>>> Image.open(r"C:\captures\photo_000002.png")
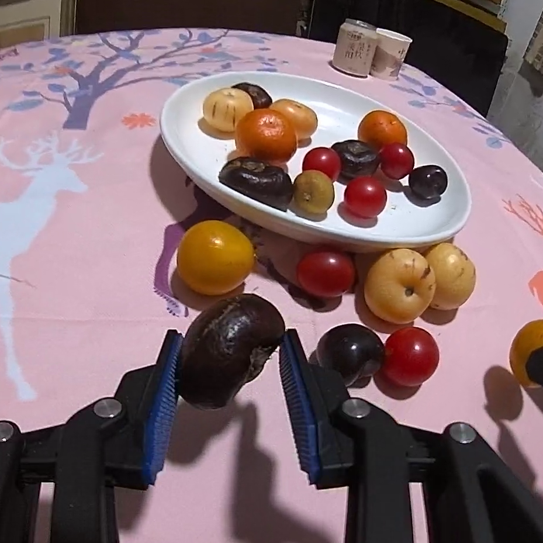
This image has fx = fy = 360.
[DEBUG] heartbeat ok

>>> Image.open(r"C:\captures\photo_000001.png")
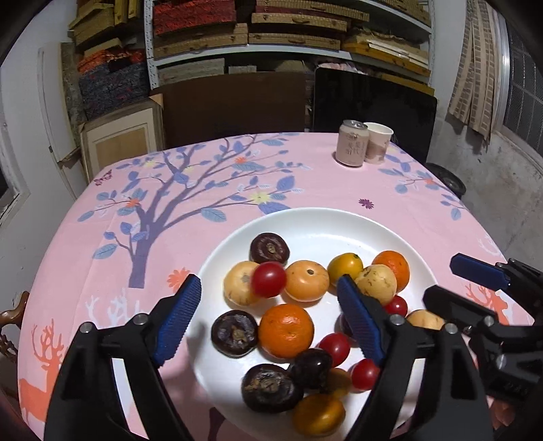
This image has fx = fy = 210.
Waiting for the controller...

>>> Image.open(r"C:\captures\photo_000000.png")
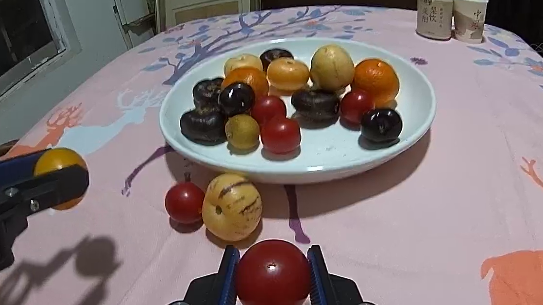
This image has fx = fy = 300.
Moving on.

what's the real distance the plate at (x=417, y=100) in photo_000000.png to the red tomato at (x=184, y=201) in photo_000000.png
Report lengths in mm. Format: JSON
{"answer_mm": 215}

